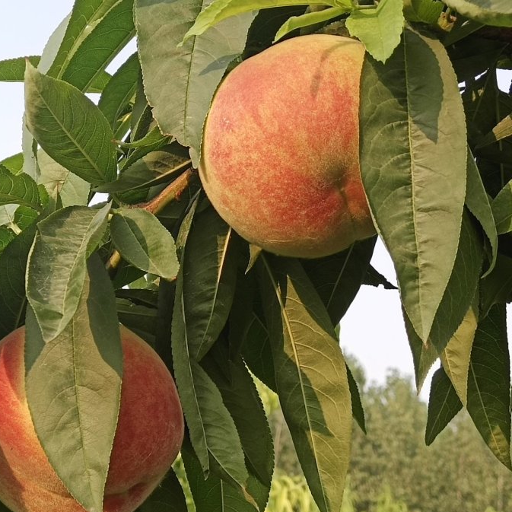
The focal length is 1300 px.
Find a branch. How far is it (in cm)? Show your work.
Pixel: (158, 206)
Opposite edges: (106, 269), (191, 168)
Apparent size = sqrt((191 - 106)^2 + (269 - 168)^2) = 132 px
Real size: about 5.3 cm
Distance from the camera = focal length * real size / apparent size = 1300 * 5.3 / 132 = 52.2 cm
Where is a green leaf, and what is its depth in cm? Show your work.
Pixel: (415, 167)
Opposite edges: (405, 30), (426, 341)
Apparent size = sqrt((426 - 405)^2 + (341 - 30)^2) = 312 px
Real size: about 10.0 cm
Distance from the camera = focal length * real size / apparent size = 1300 * 10.0 / 312 = 41.7 cm
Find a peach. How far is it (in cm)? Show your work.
Pixel: (289, 148)
Opposite edges: (286, 255), (294, 39)
Apparent size = sqrt((294 - 286)^2 + (255 - 39)^2) = 216 px
Real size: about 7.7 cm
Distance from the camera = focal length * real size / apparent size = 1300 * 7.7 / 216 = 46.3 cm
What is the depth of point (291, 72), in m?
0.459
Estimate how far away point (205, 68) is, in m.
0.447
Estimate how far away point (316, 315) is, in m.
0.530
